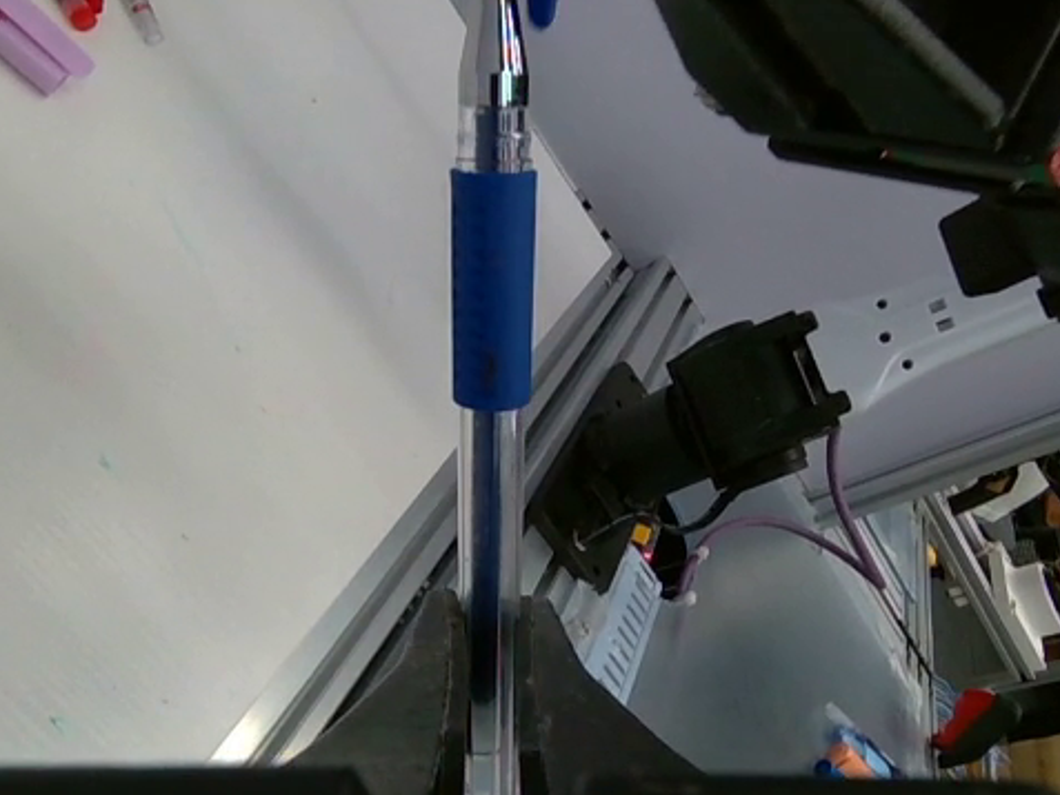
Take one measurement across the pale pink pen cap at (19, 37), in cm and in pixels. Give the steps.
Actual size ≈ 2.3 cm
Edges: (2, 57), (42, 12)
Apparent size = √((42 − 2)² + (57 − 12)²) = 60 px
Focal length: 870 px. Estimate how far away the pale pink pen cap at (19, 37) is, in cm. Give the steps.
Distance from the camera = focal length × actual size / apparent size = 870 × 2.3 / 60 = 33.3 cm
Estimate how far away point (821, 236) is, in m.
0.741
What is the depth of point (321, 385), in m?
0.395
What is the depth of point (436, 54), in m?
0.596
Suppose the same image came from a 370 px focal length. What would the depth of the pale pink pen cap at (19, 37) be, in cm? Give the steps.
Distance from the camera = focal length × actual size / apparent size = 370 × 2.3 / 60 = 14.2 cm
